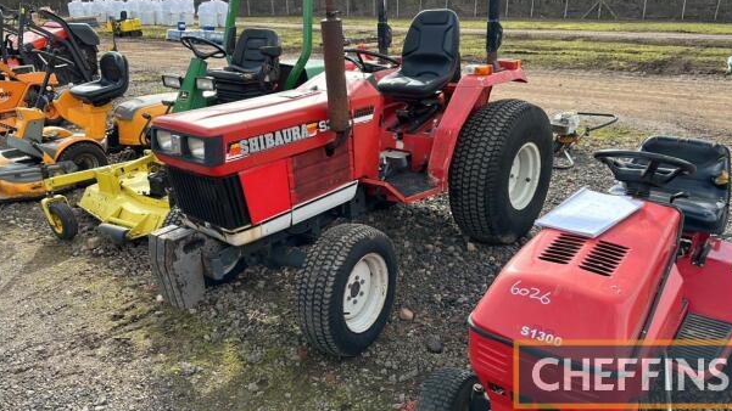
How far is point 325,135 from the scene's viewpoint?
340cm

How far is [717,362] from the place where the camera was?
8.06 ft

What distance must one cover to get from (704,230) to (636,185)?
15.6 inches

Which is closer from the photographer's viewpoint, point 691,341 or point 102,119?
point 691,341

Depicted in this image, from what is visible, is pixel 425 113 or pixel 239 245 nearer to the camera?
pixel 239 245

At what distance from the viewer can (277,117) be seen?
3116mm

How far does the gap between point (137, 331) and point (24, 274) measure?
136 cm

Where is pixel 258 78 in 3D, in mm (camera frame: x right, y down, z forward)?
(-769, -913, 4275)

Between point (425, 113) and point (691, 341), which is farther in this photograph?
point (425, 113)

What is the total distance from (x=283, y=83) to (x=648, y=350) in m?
3.20

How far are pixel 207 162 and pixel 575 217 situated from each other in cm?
168

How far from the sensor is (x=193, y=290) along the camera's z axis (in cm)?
330

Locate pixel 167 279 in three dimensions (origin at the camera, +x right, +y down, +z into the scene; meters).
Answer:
(-1.07, 0.40, 3.22)

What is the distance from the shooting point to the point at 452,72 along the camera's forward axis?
4.21m

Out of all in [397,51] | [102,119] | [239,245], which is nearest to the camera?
[239,245]

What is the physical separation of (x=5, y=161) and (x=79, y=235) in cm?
159

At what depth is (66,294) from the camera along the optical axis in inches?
155

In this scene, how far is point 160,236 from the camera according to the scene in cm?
322

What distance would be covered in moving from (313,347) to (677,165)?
1950 mm

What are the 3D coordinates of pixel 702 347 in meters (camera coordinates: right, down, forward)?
(1.41, 0.59, 2.53)

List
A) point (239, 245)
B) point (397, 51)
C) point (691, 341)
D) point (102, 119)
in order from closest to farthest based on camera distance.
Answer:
point (691, 341), point (239, 245), point (102, 119), point (397, 51)

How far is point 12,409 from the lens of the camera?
2.88 m

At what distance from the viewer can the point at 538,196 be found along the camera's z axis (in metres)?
4.54
